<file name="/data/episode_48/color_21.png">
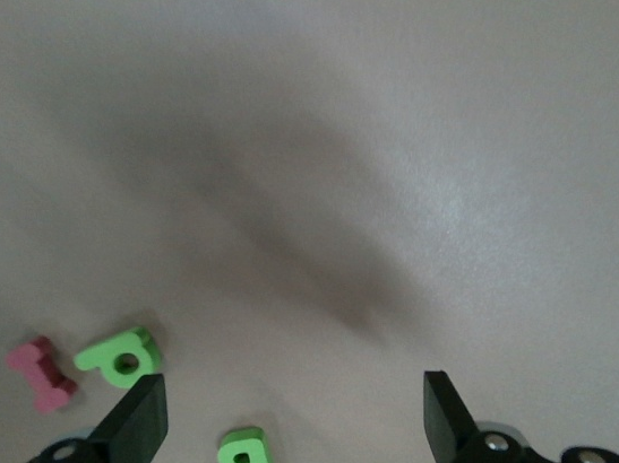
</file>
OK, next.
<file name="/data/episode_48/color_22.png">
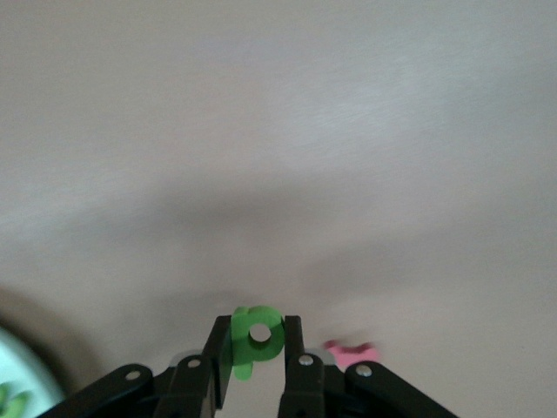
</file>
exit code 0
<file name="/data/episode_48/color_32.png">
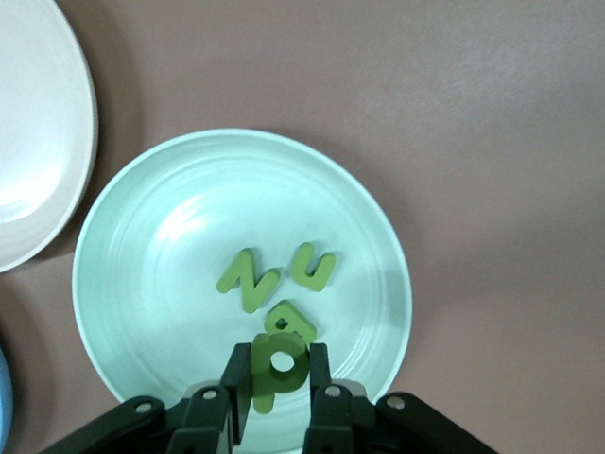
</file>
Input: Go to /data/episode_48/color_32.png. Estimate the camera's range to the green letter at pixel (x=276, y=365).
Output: About 0.156 m.
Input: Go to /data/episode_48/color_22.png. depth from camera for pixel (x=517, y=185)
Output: About 0.202 m.
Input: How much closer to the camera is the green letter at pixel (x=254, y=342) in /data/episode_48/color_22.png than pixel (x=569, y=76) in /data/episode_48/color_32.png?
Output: 0.044 m.
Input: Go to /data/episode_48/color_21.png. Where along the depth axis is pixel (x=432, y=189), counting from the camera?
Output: About 0.183 m.
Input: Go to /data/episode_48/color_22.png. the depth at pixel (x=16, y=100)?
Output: About 0.203 m.
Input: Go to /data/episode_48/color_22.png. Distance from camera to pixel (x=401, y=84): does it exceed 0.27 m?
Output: No.
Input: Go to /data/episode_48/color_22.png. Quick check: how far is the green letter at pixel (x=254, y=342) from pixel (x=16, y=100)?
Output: About 0.202 m.
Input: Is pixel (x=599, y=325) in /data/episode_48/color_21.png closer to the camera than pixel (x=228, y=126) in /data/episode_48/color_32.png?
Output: Yes.
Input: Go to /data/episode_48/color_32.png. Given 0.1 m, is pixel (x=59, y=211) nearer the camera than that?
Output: No.
